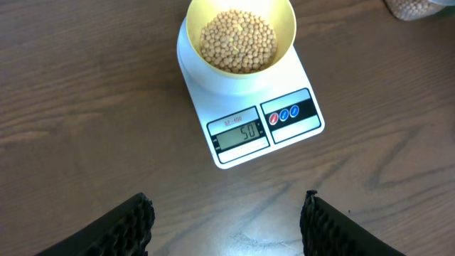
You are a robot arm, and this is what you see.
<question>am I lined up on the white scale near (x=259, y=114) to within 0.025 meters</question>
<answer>No.</answer>
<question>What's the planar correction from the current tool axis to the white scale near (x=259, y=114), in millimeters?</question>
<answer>39 millimeters right and 42 millimeters down.</answer>
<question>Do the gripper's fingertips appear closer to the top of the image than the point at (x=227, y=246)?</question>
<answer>Yes.</answer>
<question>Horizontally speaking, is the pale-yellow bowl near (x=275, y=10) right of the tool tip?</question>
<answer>Yes.</answer>
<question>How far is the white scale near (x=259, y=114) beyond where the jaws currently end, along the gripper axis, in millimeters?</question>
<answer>Approximately 202 millimeters.</answer>
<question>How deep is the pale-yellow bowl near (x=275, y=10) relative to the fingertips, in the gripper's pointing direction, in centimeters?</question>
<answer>Approximately 23.5 centimeters.</answer>
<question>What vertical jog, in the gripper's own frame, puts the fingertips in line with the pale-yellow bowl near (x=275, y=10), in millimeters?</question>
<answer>78 millimeters up.</answer>
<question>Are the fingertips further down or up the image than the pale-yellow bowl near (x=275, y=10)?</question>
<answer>Down.</answer>
